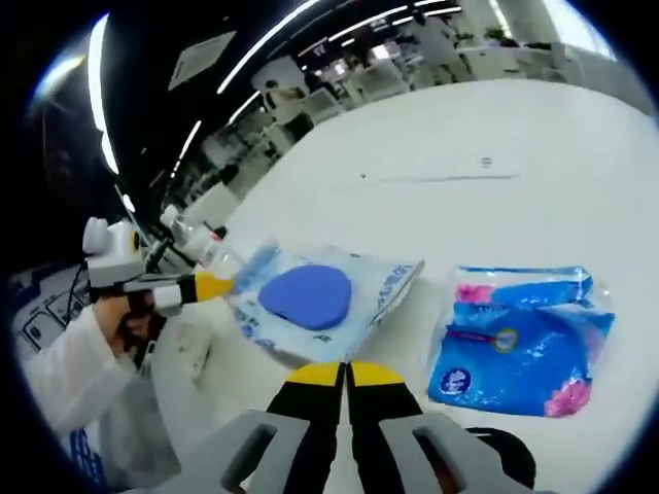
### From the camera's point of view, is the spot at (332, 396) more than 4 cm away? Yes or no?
yes

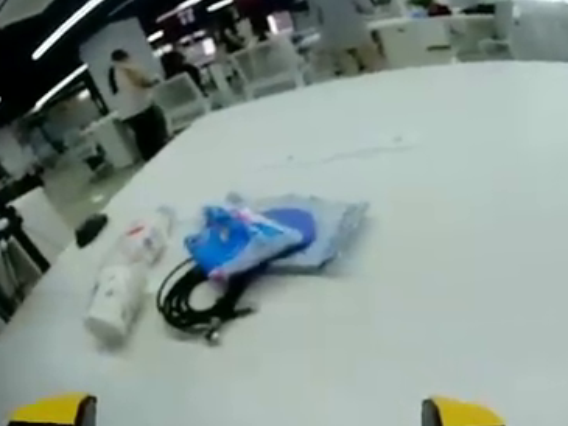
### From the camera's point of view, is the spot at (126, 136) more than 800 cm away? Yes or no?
no

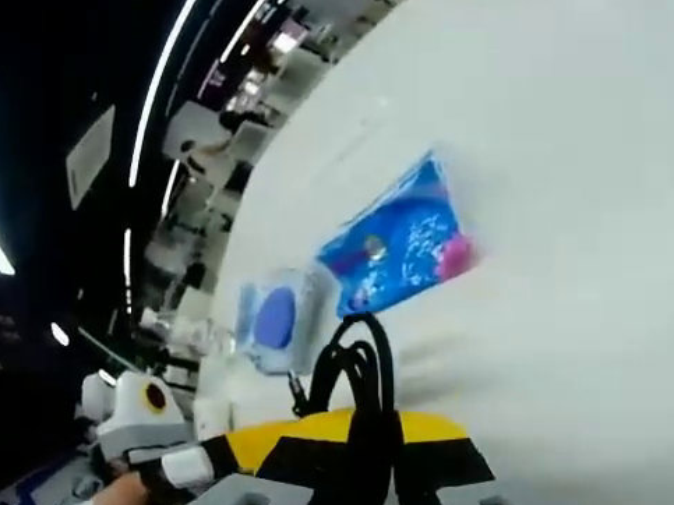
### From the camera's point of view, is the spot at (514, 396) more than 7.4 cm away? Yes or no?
yes

